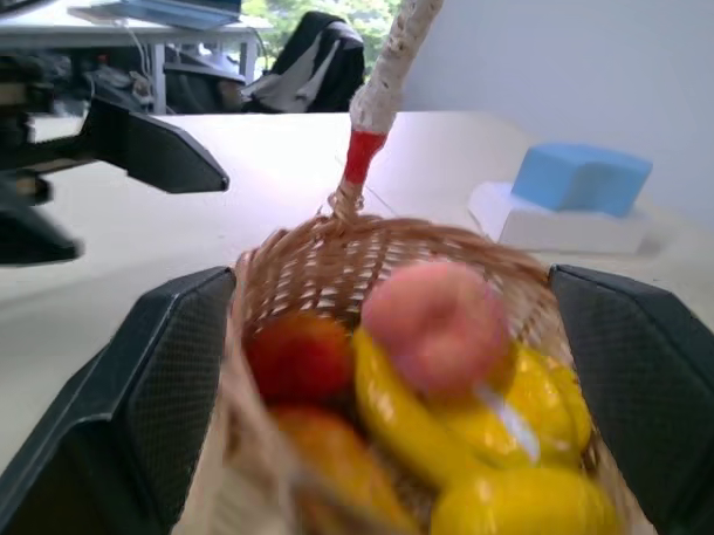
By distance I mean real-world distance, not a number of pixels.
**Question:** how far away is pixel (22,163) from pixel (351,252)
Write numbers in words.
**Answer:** sixteen centimetres

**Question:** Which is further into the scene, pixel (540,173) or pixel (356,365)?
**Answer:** pixel (540,173)

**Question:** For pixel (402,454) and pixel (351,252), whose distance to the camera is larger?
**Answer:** pixel (351,252)

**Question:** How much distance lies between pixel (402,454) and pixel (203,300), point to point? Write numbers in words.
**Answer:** sixteen centimetres

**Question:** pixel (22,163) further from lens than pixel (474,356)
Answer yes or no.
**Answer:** no

